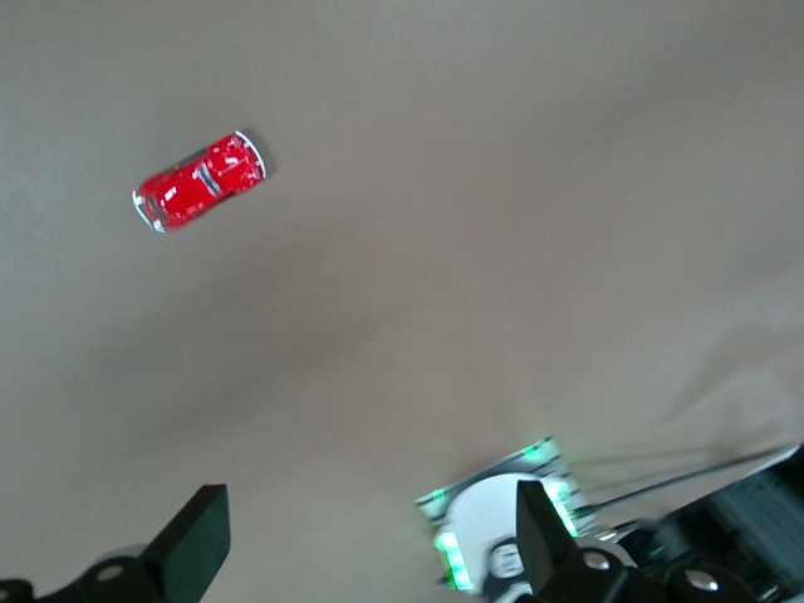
Input: how far away is the toy at (228, 168) from the camera in this shot
Round it. Write numbers in words.
Output: Forty-one centimetres
Input: Operator question: how far should I jog the arm left/right and up/down to center on the toy at (228, 168)? Round it. Write numbers in words.
Output: Left by fourteen centimetres; up by sixteen centimetres
